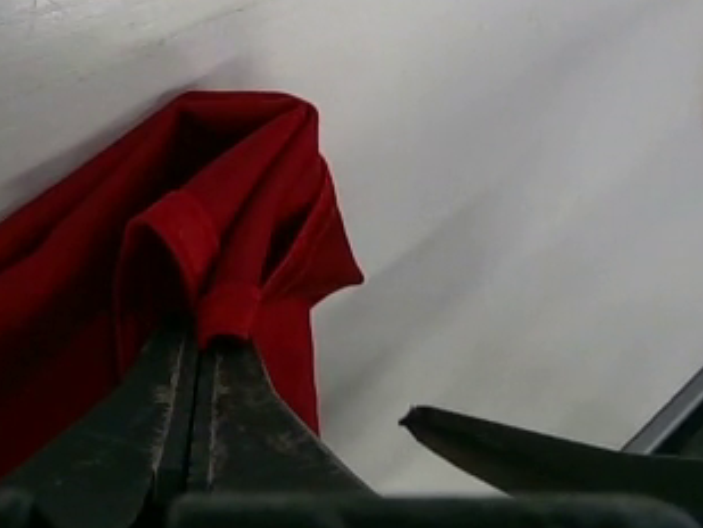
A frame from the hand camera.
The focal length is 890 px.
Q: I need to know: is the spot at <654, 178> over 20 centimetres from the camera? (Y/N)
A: Y
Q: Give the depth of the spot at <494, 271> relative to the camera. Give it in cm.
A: About 27.7 centimetres from the camera.
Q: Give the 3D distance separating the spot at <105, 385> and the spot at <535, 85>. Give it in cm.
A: Just about 14.6 centimetres.
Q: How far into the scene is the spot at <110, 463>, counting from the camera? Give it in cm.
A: It's roughly 8.3 centimetres from the lens.
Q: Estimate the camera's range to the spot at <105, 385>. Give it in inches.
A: That's 5.9 inches.
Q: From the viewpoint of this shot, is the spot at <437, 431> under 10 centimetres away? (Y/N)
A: N
